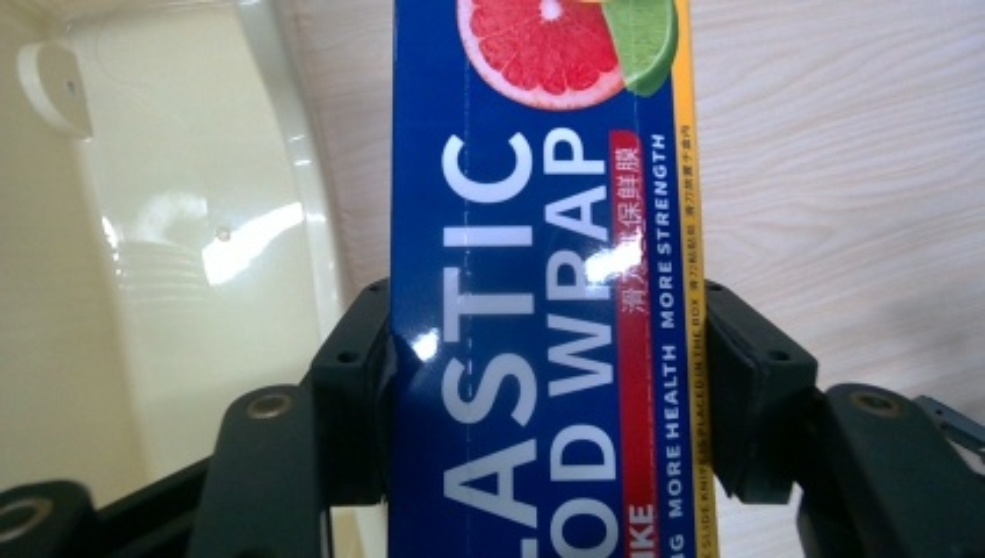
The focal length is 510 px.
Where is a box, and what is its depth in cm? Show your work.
Location: (551, 461)
Endpoints: (393, 279), (702, 279)
Apparent size = 702 − 393 = 309 px
Real size ≈ 5.3 cm
Depth = focal length × real size ÷ apparent size = 510 × 5.3 ÷ 309 = 8.7 cm
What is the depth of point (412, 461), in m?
0.081
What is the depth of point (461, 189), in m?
0.087
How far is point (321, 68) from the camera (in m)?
0.316
